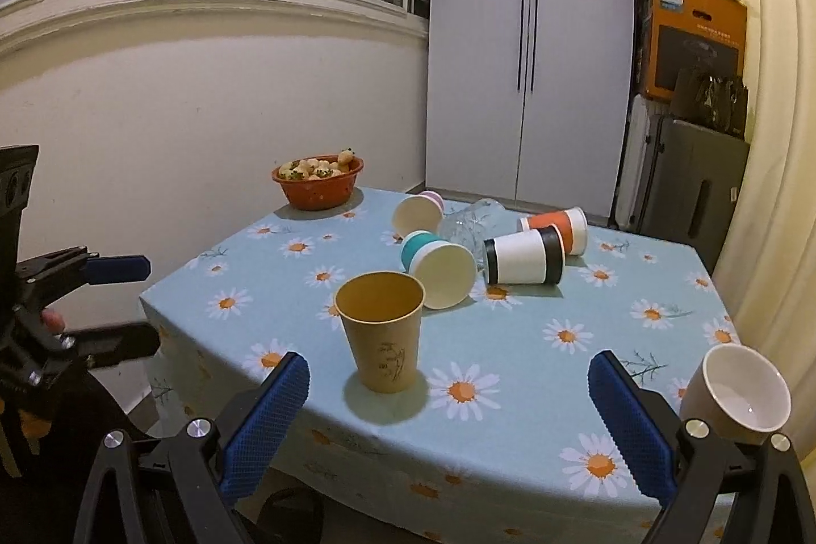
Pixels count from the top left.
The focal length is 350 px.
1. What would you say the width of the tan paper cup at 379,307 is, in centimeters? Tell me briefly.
Maybe 5.5 cm.
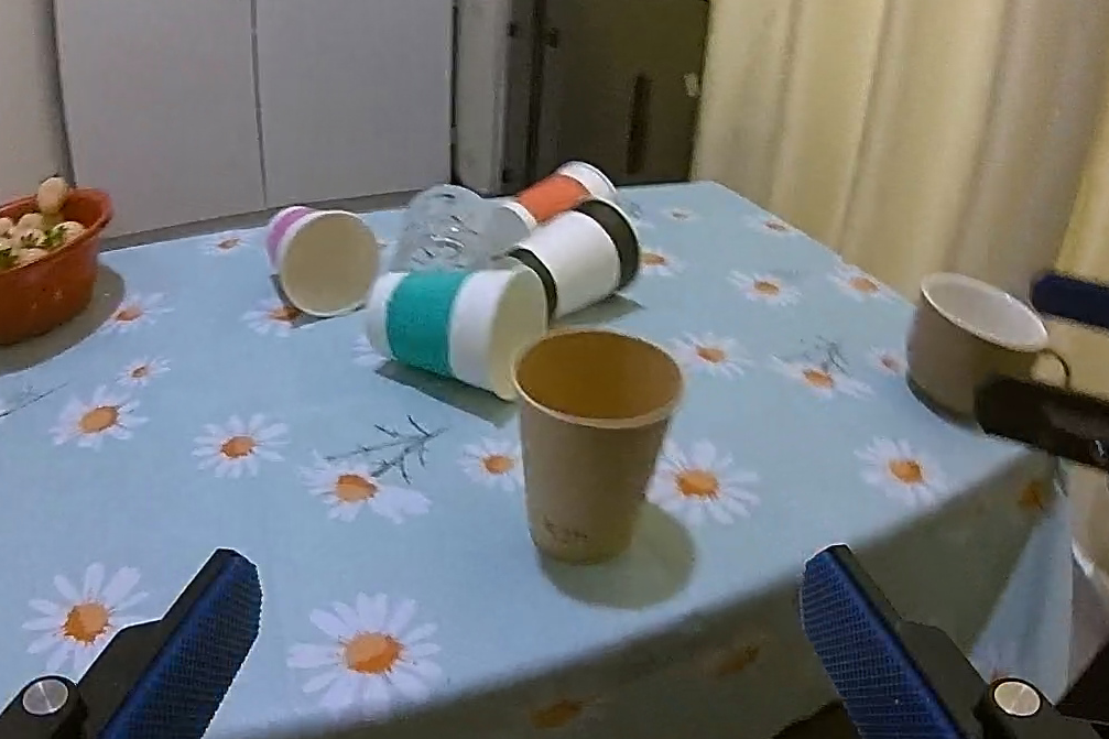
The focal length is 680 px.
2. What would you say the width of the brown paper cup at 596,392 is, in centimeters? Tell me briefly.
Maybe 5.6 cm.
